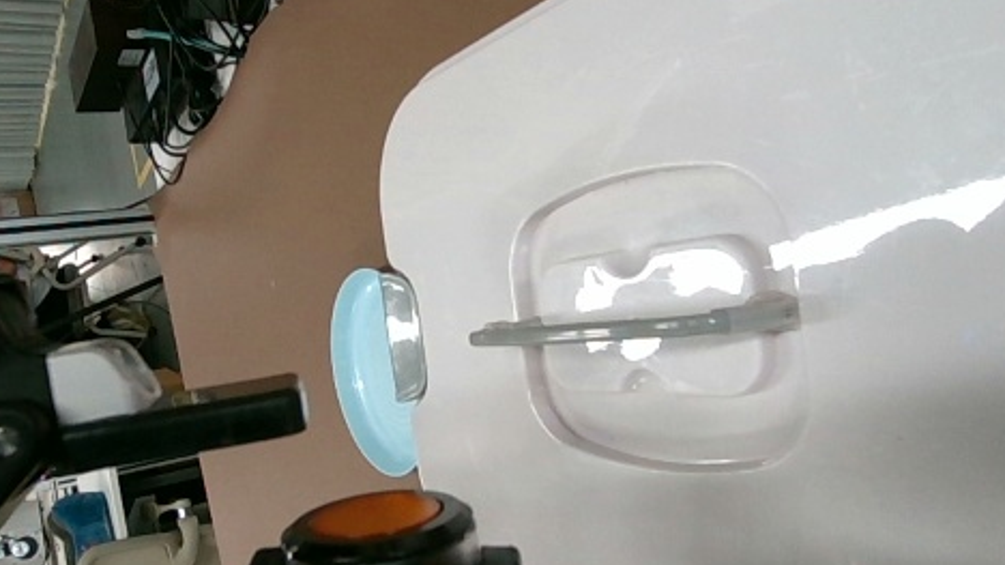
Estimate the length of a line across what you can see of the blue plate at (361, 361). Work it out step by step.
Real span ≈ 17.8 cm
Edges: (344, 283), (396, 476)
Apparent span = √((396 − 344)² + (476 − 283)²) = 200 px
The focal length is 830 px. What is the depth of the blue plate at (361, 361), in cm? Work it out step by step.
Distance from the camera = focal length × real span / apparent span = 830 × 17.8 / 200 = 73.9 cm
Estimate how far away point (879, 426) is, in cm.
21.1
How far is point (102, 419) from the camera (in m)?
0.171
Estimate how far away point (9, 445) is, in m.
0.165
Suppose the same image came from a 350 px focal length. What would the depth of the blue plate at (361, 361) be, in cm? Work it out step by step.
Distance from the camera = focal length × real span / apparent span = 350 × 17.8 / 200 = 31.1 cm
